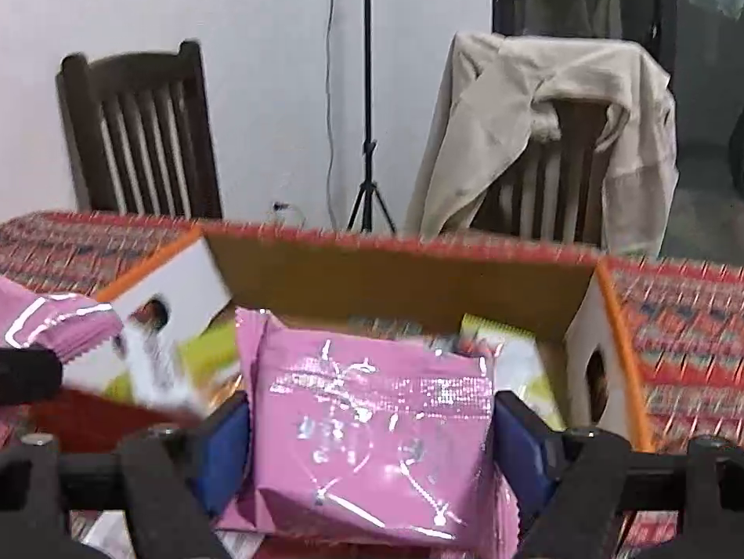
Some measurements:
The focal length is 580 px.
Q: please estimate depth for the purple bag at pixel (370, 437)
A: Estimated at 12.4 cm.
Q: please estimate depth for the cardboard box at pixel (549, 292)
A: Estimated at 42.4 cm.
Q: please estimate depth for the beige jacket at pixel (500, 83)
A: Estimated at 118.6 cm.
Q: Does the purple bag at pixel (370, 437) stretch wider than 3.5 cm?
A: yep
